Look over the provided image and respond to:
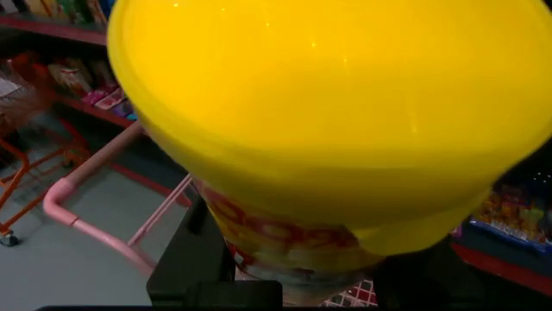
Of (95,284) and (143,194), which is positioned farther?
(143,194)

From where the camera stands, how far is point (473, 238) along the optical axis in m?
0.716

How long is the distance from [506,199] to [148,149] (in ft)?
5.480

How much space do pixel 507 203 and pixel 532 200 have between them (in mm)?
63

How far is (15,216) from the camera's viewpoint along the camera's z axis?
1.458 metres

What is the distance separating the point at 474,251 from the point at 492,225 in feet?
0.276

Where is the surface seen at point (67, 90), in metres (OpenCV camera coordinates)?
(-1.106, -0.353, 1.490)

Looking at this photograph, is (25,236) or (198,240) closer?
(198,240)

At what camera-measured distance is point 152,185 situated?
5.076 feet

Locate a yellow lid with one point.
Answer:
(328, 112)

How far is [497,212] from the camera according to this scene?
28.58 inches

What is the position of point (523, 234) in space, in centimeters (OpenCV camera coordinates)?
(60.8, 19.1, 68.0)

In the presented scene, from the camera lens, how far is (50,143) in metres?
2.023

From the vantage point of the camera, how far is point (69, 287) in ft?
4.153

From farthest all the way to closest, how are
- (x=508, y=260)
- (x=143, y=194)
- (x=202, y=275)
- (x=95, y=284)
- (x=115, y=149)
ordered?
(x=143, y=194) → (x=95, y=284) → (x=508, y=260) → (x=115, y=149) → (x=202, y=275)

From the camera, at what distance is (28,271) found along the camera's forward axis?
1348mm

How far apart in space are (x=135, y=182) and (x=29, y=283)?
655 millimetres

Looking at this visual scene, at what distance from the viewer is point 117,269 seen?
1.297 metres
